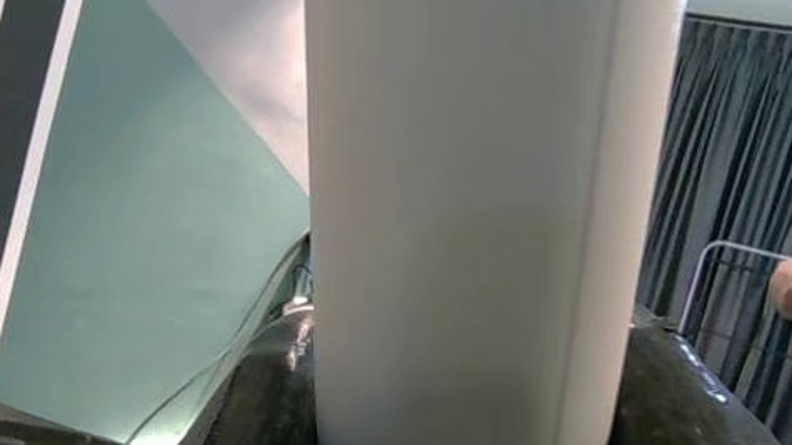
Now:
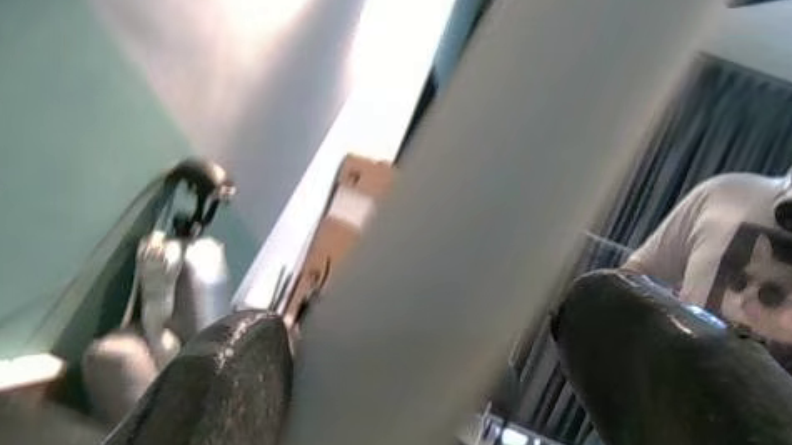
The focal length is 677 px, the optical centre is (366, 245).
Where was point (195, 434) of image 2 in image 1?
on the gripper
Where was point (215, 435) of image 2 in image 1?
on the gripper
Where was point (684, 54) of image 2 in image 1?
moved
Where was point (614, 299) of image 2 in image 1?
on the gripper
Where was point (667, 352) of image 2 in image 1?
on the gripper
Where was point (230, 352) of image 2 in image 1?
on the gripper
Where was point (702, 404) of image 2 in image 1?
on the gripper
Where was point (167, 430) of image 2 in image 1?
on the gripper
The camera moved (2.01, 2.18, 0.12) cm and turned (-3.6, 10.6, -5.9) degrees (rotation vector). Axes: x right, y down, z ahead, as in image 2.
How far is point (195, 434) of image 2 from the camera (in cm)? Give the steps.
Match in image 1: it moves with the camera, so can't triangulate
Estimated depth ≈ 6.6 cm
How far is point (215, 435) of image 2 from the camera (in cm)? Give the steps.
Match in image 1: it moves with the camera, so can't triangulate
Estimated depth ≈ 6.7 cm
